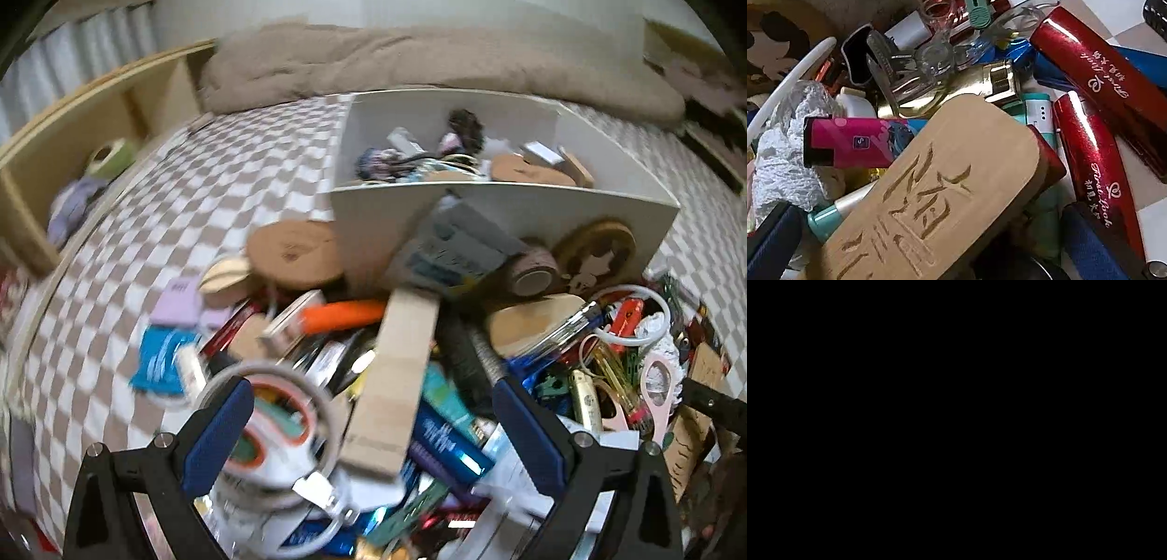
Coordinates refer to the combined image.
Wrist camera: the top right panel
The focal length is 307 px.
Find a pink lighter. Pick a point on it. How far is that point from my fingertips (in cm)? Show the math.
Where the fingertips would meet: at (934, 201), depth ≈ 12.9 cm
Pink lighter: at (855, 143), depth ≈ 11.0 cm
Ahead = object depth − fingertip depth = 11.0 − 12.9 = -1.9 cm
Right of the fingertips ≈ -2.9 cm
Down from the fingertips ≈ -2.7 cm
Distance = √(ahead² + right² + down²) = √((-1.9)² + (-2.9)² + (-2.7)²) = 4.4 cm
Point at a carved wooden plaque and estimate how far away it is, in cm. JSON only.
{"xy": [889, 247], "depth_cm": 8.5}
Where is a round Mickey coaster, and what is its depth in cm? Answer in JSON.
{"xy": [771, 44], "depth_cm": 17.6}
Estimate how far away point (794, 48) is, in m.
0.18
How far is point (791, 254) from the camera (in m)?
0.09
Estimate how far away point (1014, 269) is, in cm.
8.2
